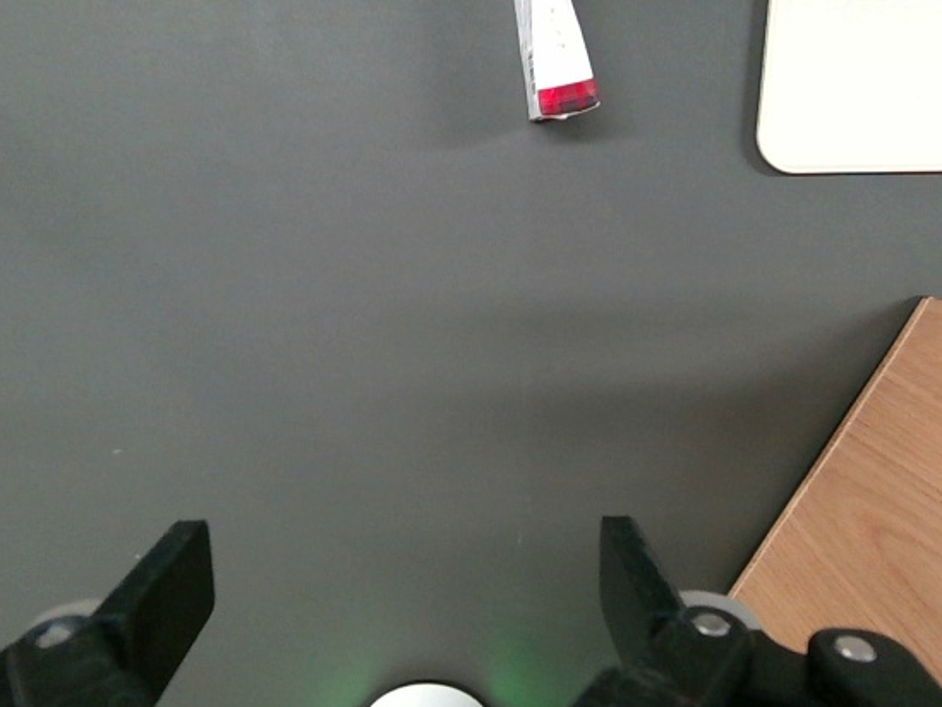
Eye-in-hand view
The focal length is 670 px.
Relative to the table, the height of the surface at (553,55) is 10 centimetres.
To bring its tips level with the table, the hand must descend 42 centimetres.
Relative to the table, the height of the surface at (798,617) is 10 centimetres.
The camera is 57 centimetres above the table.
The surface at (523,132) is 0 centimetres above the table.
